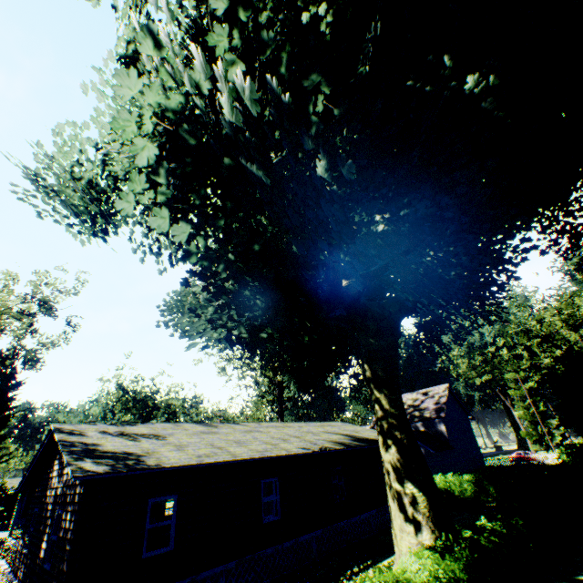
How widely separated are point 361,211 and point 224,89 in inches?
165

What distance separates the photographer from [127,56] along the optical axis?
9055 millimetres

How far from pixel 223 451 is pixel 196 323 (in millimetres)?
5633

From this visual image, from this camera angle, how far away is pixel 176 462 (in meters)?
10.4

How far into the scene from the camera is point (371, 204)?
25.3ft

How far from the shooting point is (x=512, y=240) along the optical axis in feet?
23.5

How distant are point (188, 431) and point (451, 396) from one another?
4060 centimetres

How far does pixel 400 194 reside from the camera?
8.78 m

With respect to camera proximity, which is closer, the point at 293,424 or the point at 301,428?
the point at 301,428

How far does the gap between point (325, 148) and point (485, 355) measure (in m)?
83.8

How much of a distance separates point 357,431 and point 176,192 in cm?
2154

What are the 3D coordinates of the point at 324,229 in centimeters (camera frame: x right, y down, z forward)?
(84, -157, 735)

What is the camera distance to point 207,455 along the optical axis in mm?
11719

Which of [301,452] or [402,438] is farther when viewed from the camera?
[301,452]

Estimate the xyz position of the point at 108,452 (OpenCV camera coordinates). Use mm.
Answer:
(-6598, 5809, 10531)

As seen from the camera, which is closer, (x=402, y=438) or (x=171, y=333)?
(x=402, y=438)

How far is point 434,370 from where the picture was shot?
3137 inches

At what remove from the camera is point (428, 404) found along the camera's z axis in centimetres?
4072

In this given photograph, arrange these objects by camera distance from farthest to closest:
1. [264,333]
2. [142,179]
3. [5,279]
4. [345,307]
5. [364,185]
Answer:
[5,279]
[345,307]
[264,333]
[364,185]
[142,179]

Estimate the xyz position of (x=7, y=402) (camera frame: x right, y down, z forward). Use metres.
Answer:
(-24.59, 9.59, 25.27)

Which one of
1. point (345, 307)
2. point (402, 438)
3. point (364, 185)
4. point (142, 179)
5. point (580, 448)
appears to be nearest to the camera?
point (142, 179)

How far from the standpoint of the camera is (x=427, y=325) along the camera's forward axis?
877 inches

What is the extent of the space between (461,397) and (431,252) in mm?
85485
